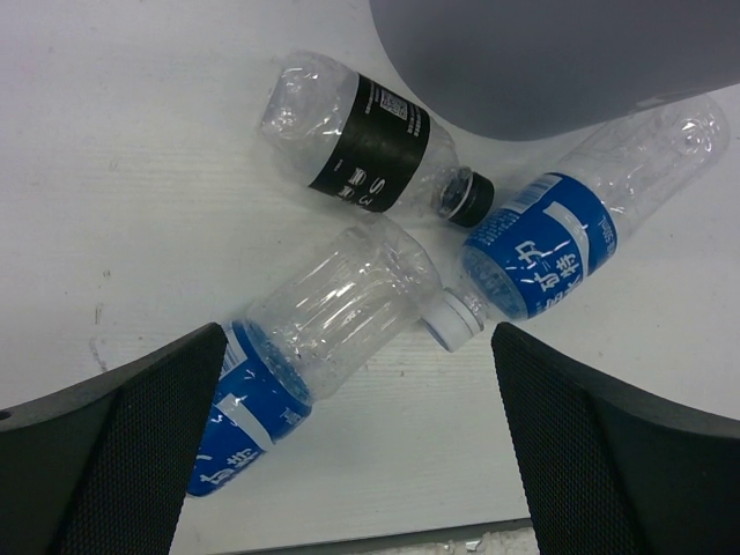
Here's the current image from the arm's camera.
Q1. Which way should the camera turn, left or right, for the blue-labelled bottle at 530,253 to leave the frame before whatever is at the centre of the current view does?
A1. left

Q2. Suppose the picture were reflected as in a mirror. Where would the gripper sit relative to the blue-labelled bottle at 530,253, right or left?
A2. right

